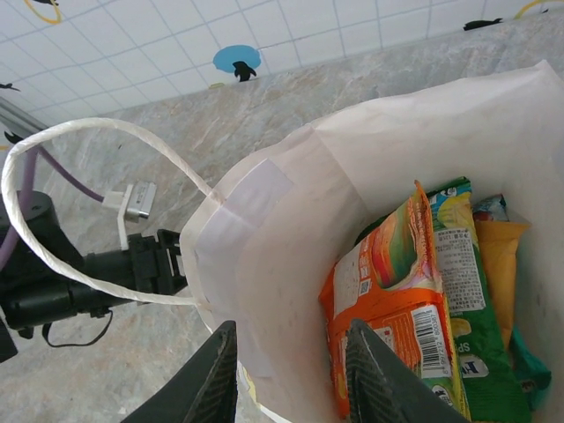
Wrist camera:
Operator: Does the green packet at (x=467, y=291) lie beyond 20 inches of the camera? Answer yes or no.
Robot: no
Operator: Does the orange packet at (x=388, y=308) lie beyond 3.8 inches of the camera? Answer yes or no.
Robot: yes
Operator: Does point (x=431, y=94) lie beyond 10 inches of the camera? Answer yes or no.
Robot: no
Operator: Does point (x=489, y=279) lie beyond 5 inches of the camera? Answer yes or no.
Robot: yes
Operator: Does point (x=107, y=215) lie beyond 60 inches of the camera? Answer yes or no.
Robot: no
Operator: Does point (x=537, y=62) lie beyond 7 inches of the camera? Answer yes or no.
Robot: yes
